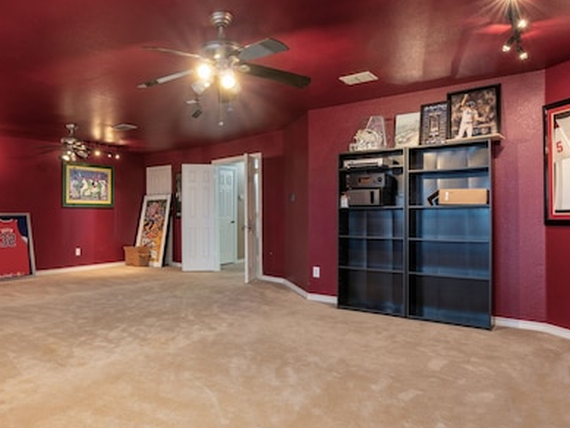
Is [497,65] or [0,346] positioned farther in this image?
[497,65]

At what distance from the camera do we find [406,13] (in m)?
3.06

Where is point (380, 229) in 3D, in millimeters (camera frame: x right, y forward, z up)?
(1043, 5171, -172)

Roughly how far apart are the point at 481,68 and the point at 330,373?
3.01 m

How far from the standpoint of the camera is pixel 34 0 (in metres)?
2.55

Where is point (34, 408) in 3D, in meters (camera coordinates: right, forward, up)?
(-1.43, 2.35, -1.10)

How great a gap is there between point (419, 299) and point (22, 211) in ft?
20.8

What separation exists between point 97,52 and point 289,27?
61.7 inches

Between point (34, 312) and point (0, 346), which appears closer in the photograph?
point (0, 346)

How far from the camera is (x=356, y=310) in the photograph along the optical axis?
5036 millimetres

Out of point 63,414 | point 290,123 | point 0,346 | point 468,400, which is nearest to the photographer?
point 63,414

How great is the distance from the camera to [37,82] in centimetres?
412

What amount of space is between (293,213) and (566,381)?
3.79 metres

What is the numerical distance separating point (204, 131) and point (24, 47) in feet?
12.1

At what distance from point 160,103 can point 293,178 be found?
2177 mm

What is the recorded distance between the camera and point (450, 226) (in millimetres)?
4784

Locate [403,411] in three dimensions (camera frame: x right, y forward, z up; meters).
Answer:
(0.64, 2.57, -1.09)

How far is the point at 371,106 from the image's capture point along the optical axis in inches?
205

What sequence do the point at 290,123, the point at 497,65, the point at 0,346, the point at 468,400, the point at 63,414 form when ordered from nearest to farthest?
1. the point at 63,414
2. the point at 468,400
3. the point at 0,346
4. the point at 497,65
5. the point at 290,123

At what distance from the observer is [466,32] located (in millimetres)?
3423

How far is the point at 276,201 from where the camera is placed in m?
7.07

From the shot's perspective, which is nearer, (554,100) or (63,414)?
(63,414)

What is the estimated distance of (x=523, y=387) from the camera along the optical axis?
300cm
